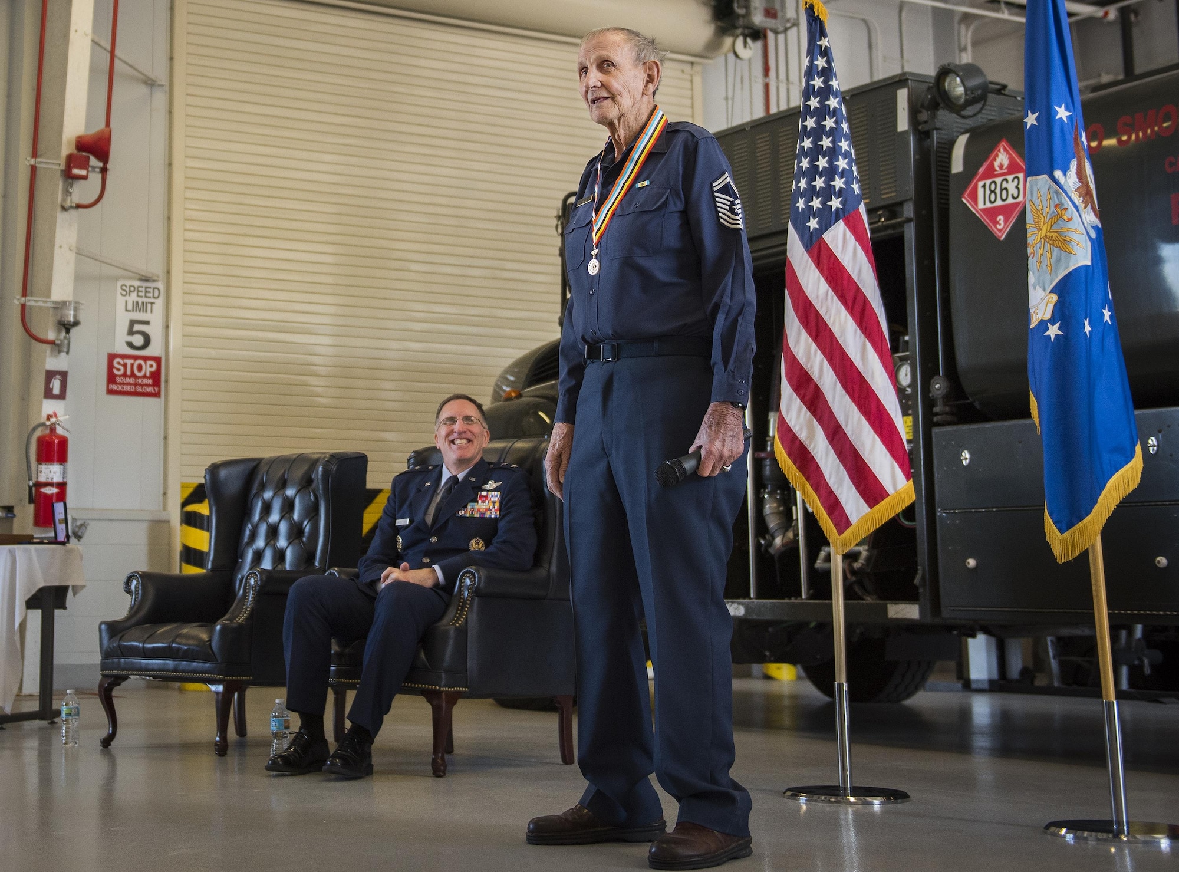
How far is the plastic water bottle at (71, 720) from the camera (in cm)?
502.7
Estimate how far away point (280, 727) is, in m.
4.46
